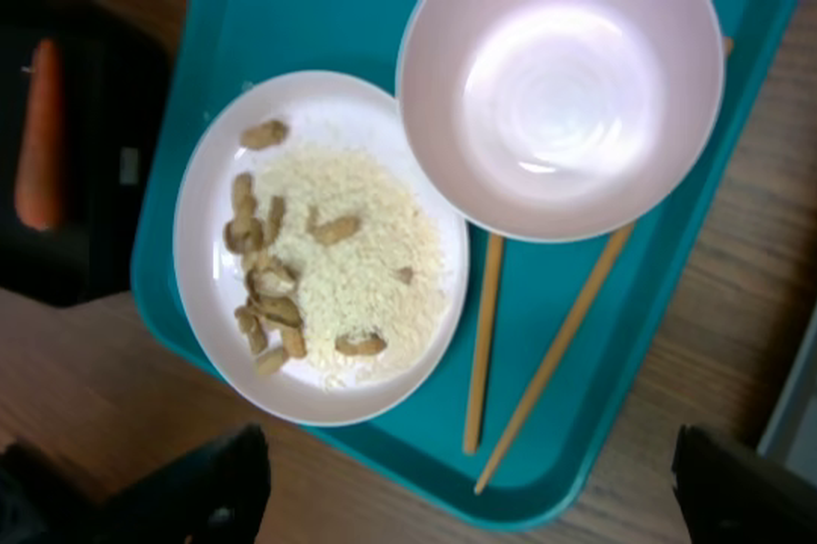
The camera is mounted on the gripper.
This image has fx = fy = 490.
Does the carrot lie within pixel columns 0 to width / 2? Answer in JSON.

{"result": "yes"}

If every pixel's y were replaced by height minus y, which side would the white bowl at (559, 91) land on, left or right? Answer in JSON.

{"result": "right"}

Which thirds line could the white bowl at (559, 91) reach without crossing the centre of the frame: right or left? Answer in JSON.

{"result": "right"}

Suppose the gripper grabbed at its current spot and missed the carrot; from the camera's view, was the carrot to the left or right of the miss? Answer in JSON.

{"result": "left"}

